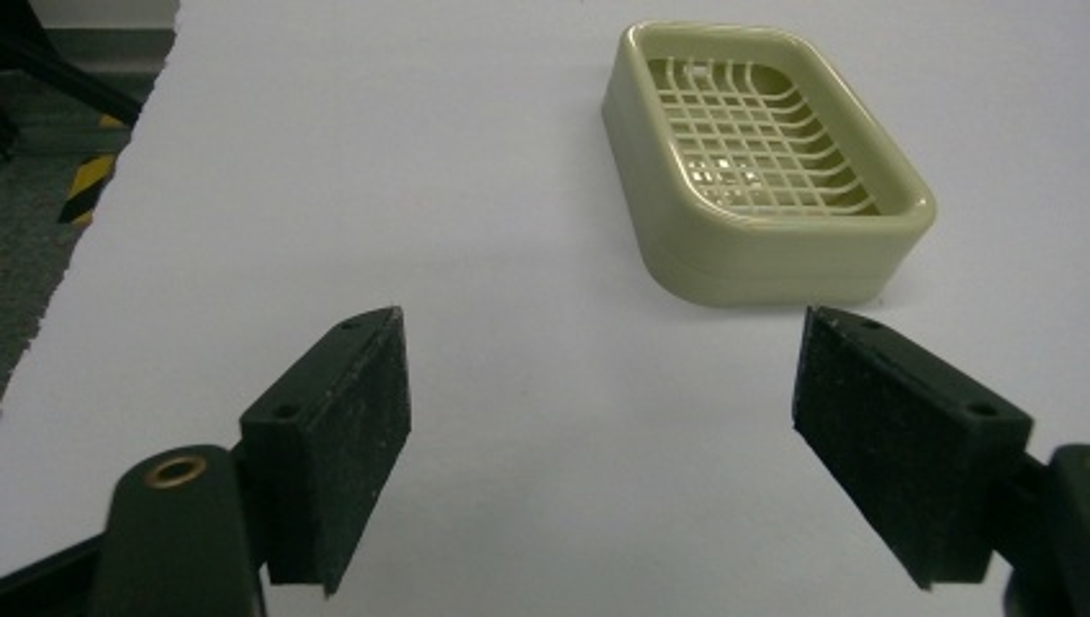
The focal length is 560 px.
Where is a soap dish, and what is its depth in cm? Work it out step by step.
Pixel: (782, 201)
Endpoints: (618, 164), (911, 164)
Apparent span = 911 - 618 = 293 px
Actual span ≈ 9.7 cm
Depth = focal length · actual span / apparent span = 560 · 9.7 / 293 = 18.5 cm
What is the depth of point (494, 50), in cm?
26.3
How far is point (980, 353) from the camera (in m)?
0.177
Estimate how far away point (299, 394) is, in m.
0.070
